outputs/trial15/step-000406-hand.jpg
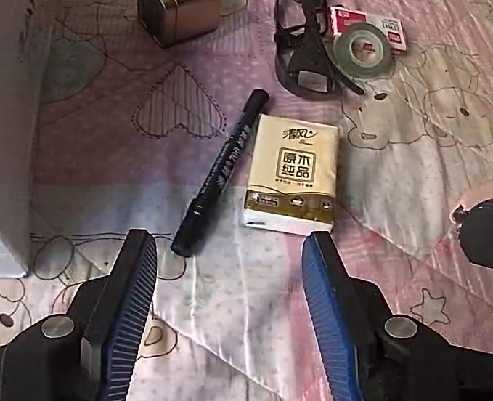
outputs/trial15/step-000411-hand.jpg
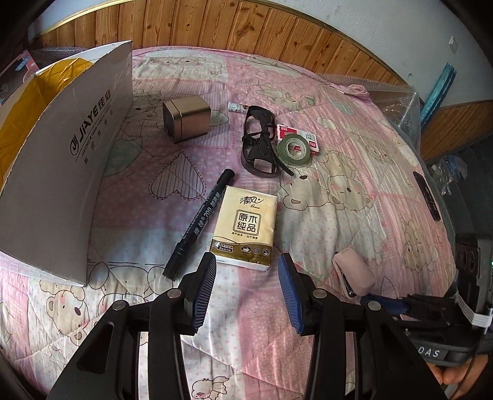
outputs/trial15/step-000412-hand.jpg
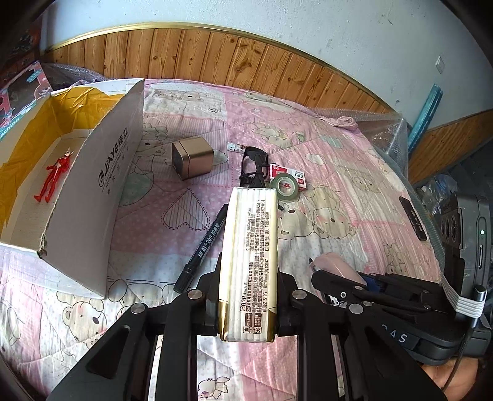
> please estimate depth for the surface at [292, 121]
Measured from the camera, the surface at [292, 121] is 55.4 centimeters away.
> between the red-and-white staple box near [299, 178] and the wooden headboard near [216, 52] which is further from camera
Measured from the camera, the farther of the red-and-white staple box near [299, 178] and the wooden headboard near [216, 52] is the wooden headboard.
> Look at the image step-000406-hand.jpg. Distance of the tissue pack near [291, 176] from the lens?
The tissue pack near [291, 176] appears at a camera distance of 26.8 centimeters.
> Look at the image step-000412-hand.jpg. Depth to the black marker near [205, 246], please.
The black marker near [205, 246] lies at roughly 21.5 centimeters from the camera.
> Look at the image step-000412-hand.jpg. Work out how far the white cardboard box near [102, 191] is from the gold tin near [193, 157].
The distance separating the white cardboard box near [102, 191] and the gold tin near [193, 157] is roughly 13.6 centimeters.
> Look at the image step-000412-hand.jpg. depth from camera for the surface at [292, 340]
In camera coordinates, the surface at [292, 340] has a depth of 17.9 centimeters.
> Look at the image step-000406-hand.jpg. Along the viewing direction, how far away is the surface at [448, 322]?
The distance from the camera to the surface at [448, 322] is 26.6 centimeters.
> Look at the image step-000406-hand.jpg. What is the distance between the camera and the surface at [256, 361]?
From the lens, the surface at [256, 361] is about 23.6 centimeters away.
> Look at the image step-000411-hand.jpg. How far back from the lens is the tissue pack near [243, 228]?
Measured from the camera, the tissue pack near [243, 228] is 16.7 centimeters away.
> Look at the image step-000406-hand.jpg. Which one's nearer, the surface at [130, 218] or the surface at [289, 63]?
Comparing how far the surface at [130, 218] and the surface at [289, 63] are from the camera, the nearer is the surface at [130, 218].
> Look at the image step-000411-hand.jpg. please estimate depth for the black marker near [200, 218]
From the look of it, the black marker near [200, 218] is 17.7 centimeters from the camera.
